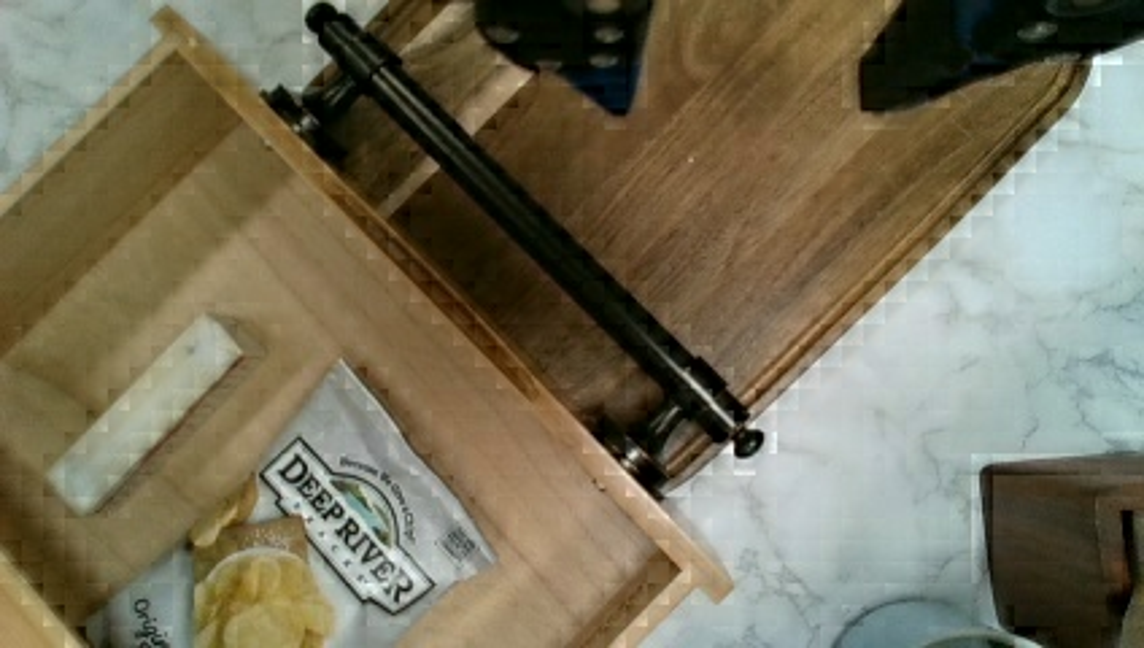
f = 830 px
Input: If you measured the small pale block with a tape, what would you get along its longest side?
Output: Roughly 114 millimeters.
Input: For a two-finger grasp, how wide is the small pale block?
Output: Roughly 29 millimeters.
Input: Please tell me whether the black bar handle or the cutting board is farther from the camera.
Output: The cutting board.
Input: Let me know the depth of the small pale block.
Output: Roughly 418 millimeters.
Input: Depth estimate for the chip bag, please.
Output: Roughly 414 millimeters.
